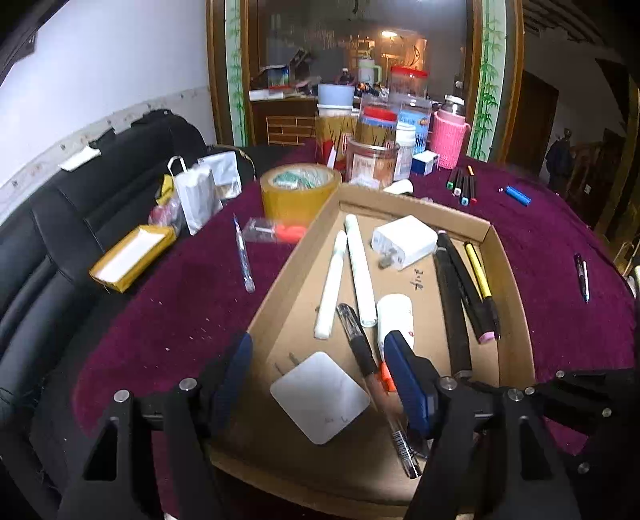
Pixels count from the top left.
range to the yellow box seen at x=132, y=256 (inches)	27.1
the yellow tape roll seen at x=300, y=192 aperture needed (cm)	8.6
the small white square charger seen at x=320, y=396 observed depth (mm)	134
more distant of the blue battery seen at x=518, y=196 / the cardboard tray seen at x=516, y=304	blue battery
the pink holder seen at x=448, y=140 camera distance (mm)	456
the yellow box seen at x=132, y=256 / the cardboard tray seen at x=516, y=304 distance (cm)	99.0
